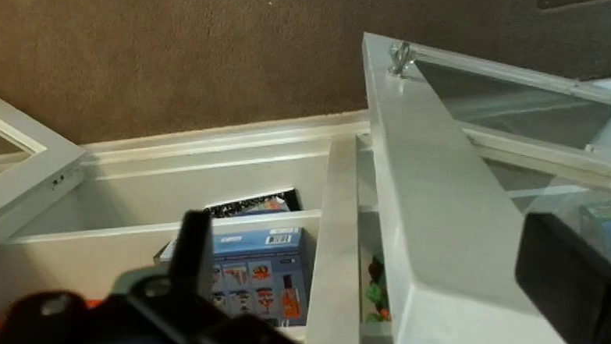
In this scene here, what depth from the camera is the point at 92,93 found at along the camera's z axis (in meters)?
1.176

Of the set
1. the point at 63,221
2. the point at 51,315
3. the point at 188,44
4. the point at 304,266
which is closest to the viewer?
the point at 51,315

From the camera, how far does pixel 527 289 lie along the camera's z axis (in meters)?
0.162

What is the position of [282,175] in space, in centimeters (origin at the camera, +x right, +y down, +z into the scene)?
(-4.5, 0.8, 109.8)

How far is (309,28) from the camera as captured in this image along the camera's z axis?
1.111 m

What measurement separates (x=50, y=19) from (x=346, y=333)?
977 mm

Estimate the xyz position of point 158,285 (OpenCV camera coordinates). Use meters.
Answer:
(-0.030, 0.023, 0.113)

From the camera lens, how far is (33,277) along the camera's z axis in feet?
2.815

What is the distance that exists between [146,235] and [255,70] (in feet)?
1.502

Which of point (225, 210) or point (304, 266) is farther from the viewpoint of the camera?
point (225, 210)

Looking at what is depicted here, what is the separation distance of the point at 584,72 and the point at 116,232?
890mm

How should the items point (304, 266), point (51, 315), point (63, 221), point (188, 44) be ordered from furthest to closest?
point (188, 44), point (63, 221), point (304, 266), point (51, 315)

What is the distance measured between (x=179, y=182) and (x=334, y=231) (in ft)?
1.755

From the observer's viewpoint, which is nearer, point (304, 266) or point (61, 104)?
point (304, 266)

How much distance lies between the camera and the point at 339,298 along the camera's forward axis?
0.520m

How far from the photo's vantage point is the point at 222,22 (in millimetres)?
1117

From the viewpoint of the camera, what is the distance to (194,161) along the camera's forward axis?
1.122m

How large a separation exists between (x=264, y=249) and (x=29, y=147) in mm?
576

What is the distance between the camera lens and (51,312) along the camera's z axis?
0.101 m

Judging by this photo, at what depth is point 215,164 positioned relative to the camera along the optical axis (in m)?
1.108

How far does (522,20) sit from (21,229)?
0.956 metres

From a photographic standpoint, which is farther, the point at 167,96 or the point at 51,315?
the point at 167,96

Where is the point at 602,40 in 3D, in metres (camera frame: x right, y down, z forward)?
(0.538, -0.239, 1.095)
